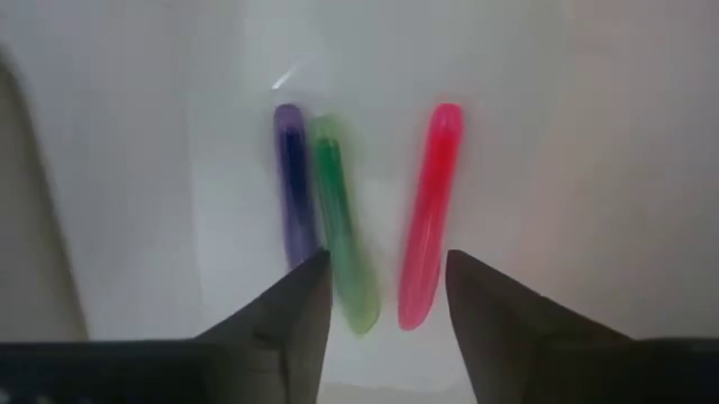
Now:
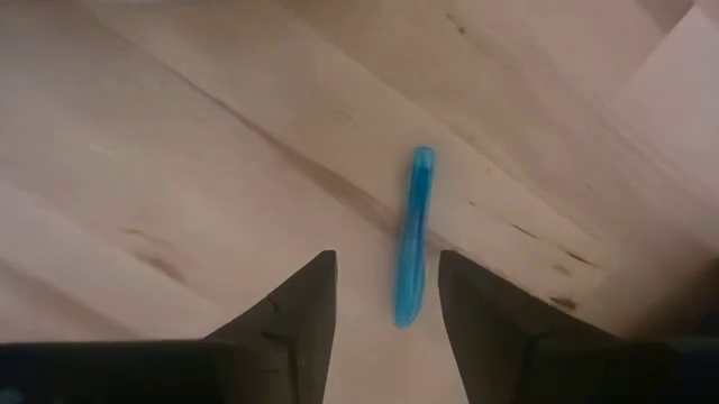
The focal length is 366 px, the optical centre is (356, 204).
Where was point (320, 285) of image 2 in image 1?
on the gripper
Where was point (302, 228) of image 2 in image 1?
out of view
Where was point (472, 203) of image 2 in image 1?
out of view
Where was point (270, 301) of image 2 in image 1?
on the gripper
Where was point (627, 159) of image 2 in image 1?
out of view
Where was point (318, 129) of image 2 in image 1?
out of view
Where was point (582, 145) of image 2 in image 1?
out of view
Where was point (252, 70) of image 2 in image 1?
out of view
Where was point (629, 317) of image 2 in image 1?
out of view
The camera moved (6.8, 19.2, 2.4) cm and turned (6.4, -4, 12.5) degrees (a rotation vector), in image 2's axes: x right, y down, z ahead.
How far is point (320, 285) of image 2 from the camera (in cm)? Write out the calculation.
In image 1: it moves with the camera, so can't triangulate
Estimated depth: about 8.0 cm
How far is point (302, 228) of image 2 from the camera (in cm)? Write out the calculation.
In image 1: out of view, so can't triangulate
Estimated depth: about 17.6 cm
